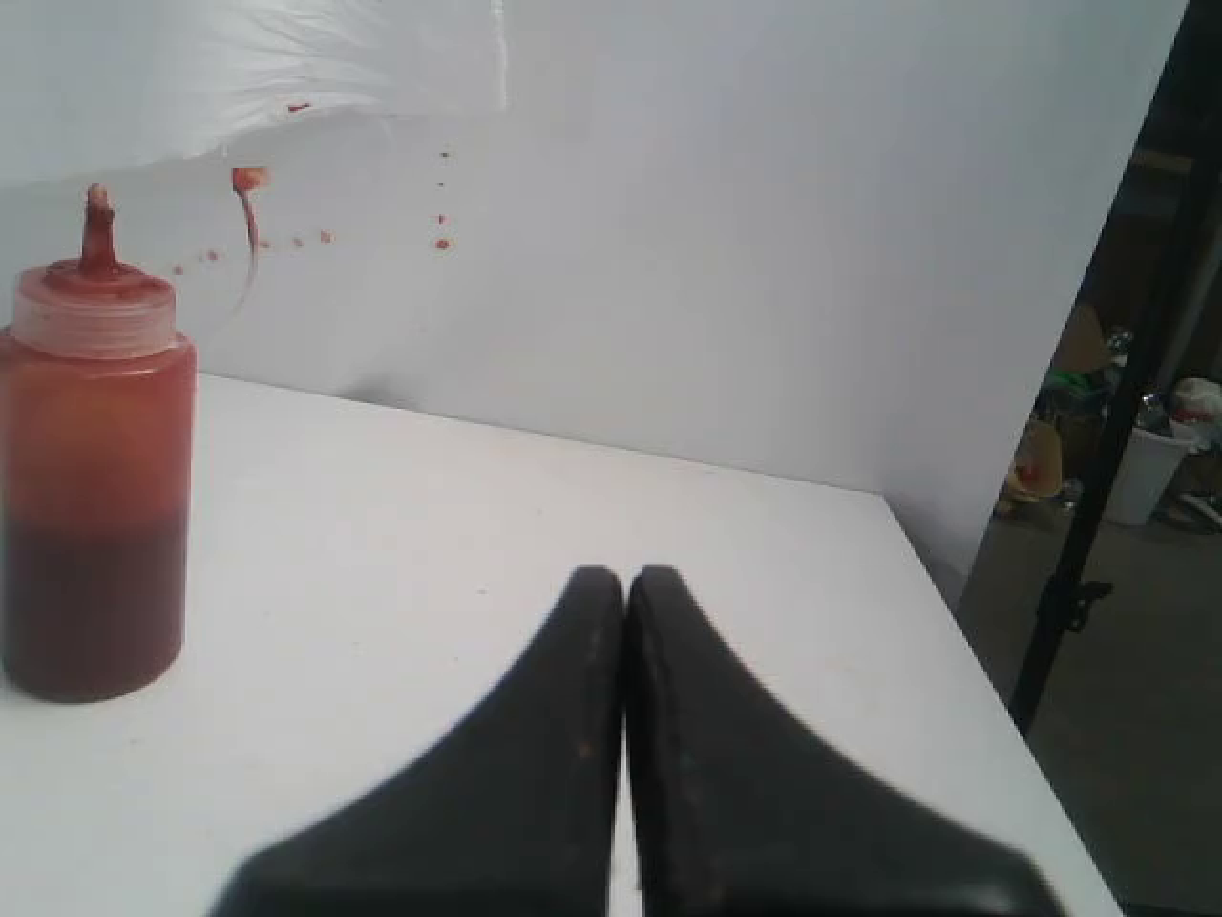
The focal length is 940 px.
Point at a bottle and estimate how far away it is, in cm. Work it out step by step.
Pixel: (94, 488)
Endpoints: (98, 186), (98, 700)
Span in pixels = 700 − 186 = 514 px
Real span ≈ 21.2 cm
Depth = focal length × real span ÷ span in pixels = 940 × 21.2 ÷ 514 = 38.8 cm
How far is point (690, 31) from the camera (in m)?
0.615
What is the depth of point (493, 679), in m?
0.466
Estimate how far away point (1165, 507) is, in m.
2.956
